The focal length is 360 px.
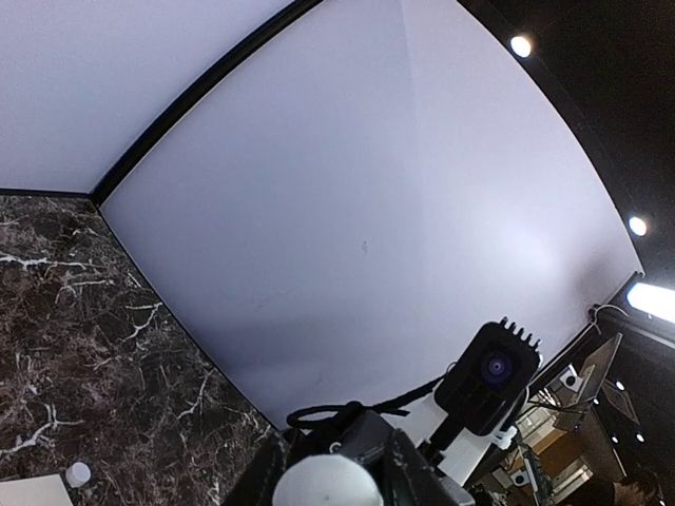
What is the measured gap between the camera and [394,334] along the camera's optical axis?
748 millimetres

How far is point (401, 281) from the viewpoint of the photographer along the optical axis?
738mm

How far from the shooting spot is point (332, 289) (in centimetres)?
75.0

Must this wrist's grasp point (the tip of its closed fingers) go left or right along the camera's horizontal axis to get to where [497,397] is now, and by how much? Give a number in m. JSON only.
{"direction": "right", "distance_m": 0.077}

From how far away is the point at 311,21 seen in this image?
0.70m

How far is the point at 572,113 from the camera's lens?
6.647 feet

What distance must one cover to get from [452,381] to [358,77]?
0.70m

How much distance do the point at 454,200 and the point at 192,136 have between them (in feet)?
1.93

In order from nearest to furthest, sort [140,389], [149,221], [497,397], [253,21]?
[497,397] < [140,389] < [253,21] < [149,221]

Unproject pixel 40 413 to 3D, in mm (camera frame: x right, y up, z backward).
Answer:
(-333, -184, -298)

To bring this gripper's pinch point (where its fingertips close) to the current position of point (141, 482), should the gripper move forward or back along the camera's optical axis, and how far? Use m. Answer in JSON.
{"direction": "back", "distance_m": 0.024}

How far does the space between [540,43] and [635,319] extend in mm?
2296

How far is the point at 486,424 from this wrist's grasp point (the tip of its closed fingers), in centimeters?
9.5

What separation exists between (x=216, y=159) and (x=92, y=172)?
0.30m

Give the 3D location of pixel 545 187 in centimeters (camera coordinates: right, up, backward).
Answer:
(47.9, 14.8, -69.2)

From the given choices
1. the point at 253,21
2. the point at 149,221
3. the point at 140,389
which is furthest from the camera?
the point at 149,221

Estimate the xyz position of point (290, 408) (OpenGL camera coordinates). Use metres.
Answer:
(-0.088, -0.355, -0.782)

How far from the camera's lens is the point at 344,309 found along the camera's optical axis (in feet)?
2.47

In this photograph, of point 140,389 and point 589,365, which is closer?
point 140,389

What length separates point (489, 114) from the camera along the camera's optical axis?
2.263 ft

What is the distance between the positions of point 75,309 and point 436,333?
0.69 metres

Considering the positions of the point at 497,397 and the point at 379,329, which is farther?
the point at 379,329

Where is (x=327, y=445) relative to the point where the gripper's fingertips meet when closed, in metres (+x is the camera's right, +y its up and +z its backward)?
(-0.003, -0.046, -0.079)

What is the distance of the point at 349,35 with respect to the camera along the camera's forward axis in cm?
69.9

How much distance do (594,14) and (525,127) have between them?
7.026ft

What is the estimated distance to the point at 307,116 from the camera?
2.374 ft

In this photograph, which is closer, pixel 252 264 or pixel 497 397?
pixel 497 397
